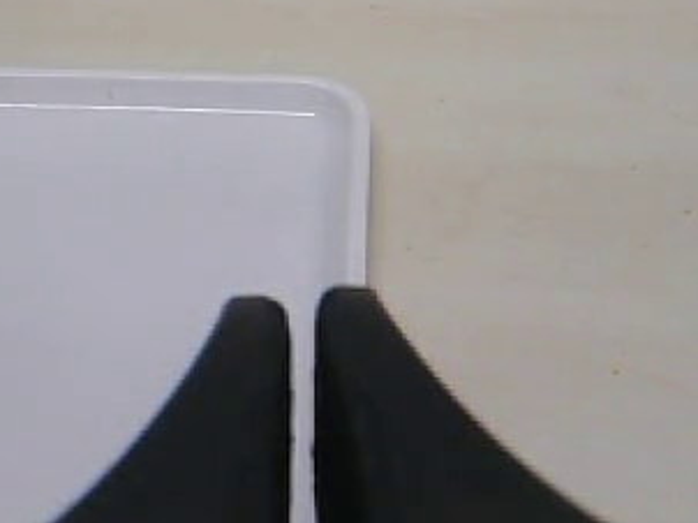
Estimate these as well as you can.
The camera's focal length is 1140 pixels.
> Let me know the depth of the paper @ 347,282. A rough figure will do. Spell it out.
Not in the image
